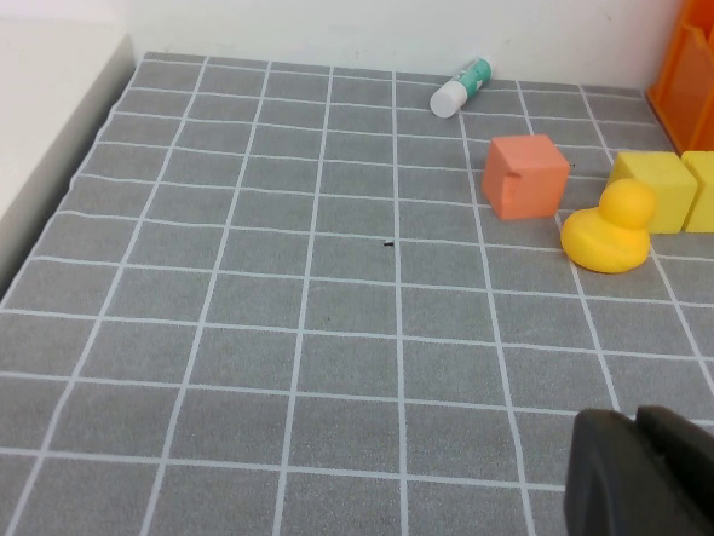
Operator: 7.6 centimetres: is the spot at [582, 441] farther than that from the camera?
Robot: Yes.
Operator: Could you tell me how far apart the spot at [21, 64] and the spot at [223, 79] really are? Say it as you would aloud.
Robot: Sixteen centimetres.
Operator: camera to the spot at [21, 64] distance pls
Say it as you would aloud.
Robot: Fifty-seven centimetres.
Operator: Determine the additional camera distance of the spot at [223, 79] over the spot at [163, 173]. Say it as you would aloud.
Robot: Eleven centimetres.
